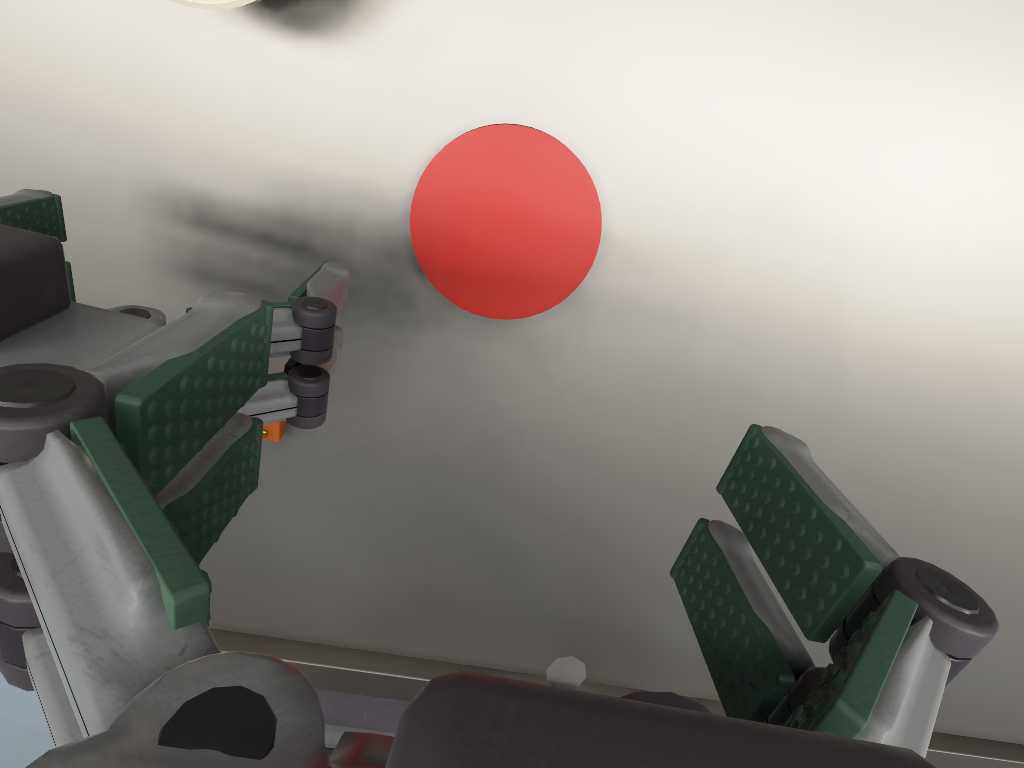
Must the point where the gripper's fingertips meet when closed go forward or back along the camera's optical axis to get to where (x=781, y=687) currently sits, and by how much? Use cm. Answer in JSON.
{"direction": "back", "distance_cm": 3.0}

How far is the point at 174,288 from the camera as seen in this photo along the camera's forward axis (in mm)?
318

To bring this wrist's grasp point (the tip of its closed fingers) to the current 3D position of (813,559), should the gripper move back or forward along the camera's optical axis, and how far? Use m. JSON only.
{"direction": "back", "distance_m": 0.033}

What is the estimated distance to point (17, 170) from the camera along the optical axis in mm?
287

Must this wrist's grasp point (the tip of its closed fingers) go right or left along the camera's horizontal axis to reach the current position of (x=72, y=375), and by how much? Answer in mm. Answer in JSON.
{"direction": "left", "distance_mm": 57}

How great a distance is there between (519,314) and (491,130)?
0.324 feet

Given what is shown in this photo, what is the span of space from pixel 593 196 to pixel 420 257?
3.91 inches

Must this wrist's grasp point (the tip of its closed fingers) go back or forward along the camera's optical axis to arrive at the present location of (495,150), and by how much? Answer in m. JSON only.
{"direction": "forward", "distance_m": 0.141}

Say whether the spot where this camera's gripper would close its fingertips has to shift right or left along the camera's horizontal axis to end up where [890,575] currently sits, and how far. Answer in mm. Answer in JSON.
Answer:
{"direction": "right", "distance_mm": 66}

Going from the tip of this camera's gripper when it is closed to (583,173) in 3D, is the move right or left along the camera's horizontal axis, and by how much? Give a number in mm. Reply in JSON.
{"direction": "right", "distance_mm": 40}

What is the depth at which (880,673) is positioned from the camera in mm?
69

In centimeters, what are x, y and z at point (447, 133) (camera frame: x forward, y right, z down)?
(28.0, -3.3, -12.9)

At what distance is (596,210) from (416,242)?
99mm

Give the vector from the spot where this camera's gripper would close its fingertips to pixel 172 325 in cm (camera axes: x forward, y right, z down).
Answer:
(-3.8, -5.7, -2.8)

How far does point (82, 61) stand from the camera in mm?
264

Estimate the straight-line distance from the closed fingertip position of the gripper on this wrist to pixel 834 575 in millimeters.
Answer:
74

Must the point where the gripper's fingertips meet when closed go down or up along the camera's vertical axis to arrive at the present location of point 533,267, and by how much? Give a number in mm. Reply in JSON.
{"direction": "up", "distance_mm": 83}

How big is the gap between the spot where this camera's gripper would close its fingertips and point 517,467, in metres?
0.251

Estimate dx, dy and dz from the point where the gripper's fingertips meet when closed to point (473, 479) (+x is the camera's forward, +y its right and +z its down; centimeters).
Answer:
(25.2, -2.4, 5.1)

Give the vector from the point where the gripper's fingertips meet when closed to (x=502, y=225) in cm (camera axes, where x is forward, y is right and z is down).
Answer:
(15.9, -0.2, -10.3)
